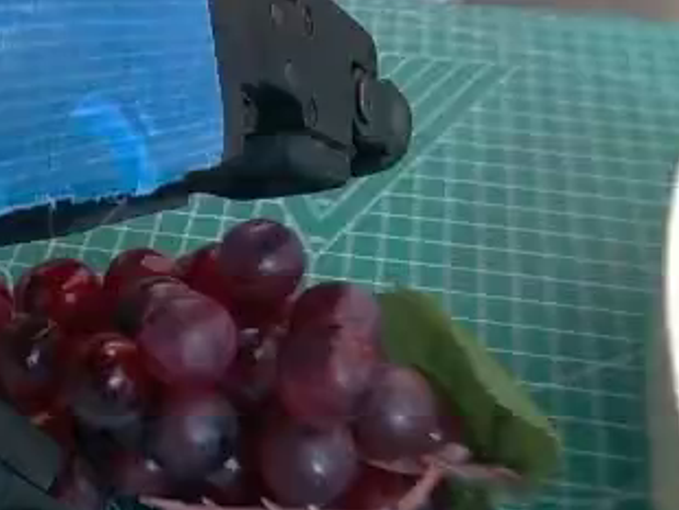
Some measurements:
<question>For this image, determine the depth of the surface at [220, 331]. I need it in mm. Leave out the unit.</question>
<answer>147</answer>
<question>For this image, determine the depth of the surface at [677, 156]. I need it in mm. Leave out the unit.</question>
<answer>306</answer>
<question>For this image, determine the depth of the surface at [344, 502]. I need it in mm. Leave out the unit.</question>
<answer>155</answer>
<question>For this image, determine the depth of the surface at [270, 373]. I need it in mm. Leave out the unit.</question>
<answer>152</answer>
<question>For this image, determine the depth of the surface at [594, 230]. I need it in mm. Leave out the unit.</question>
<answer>275</answer>
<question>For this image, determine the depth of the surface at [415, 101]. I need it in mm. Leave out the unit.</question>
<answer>317</answer>
